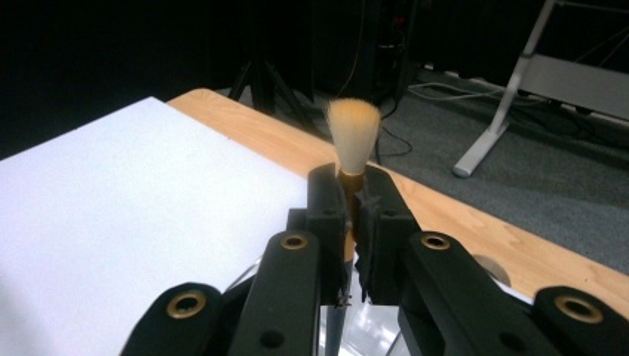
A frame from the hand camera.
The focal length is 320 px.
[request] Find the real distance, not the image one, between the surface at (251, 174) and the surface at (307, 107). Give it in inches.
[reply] My estimate is 51.8 in.
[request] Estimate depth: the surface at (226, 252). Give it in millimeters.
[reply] Depth: 314 mm.
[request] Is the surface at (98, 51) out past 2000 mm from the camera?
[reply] No.
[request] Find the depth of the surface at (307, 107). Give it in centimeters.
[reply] 166.3 cm or so.
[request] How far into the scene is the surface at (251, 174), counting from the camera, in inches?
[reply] The surface at (251, 174) sits about 15.7 in away.
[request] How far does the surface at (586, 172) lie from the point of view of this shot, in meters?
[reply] Estimated at 1.336 m.
